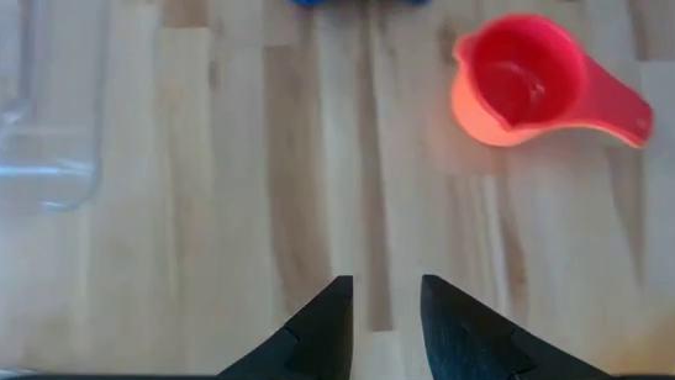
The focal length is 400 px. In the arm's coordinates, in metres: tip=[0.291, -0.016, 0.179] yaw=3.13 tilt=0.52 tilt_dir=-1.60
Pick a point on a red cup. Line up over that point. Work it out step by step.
Red cup: at (532, 88)
Spot straight below the gripper: (367, 295)
Offset right in the image ≈ 0.130 m
Offset up in the image ≈ 0.161 m
Image right, in the arm's axes = (cos(yaw), sin(yaw)) = (cos(3.13), sin(3.13)) = (-1.000, 0.012)
Image up, in the arm's axes = (-sin(yaw), cos(yaw)) = (-0.012, -1.000)
Move = offset right × image right + offset up × image up = 0.130 × (-1.000, 0.012) + 0.161 × (-0.012, -1.000) = (-0.132, -0.159) m
Target = tip + move = (0.291, -0.016) + (-0.132, -0.159) = (0.159, -0.175) m
Length of the move = √((-0.132)² + (-0.159)²) = 0.207 m
Lined up already (within 0.02 m)? 0.207 ≥ 0.02, so no
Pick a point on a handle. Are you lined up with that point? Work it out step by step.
Handle: at (615, 110)
Spot straight below the gripper: (367, 295)
Offset right in the image ≈ 0.168 m
Offset up in the image ≈ 0.123 m
Image right, in the arm's axes = (cos(yaw), sin(yaw)) = (cos(3.13), sin(3.13)) = (-1.000, 0.012)
Image up, in the arm's axes = (-sin(yaw), cos(yaw)) = (-0.012, -1.000)
Move = offset right × image right + offset up × image up = 0.168 × (-1.000, 0.012) + 0.123 × (-0.012, -1.000) = (-0.169, -0.121) m
Target = tip + move = (0.291, -0.016) + (-0.169, -0.121) = (0.122, -0.137) m
Length of the move = √((-0.169)² + (-0.121)²) = 0.208 m
Lined up (within 0.02 m)? 0.208 ≥ 0.02, so no
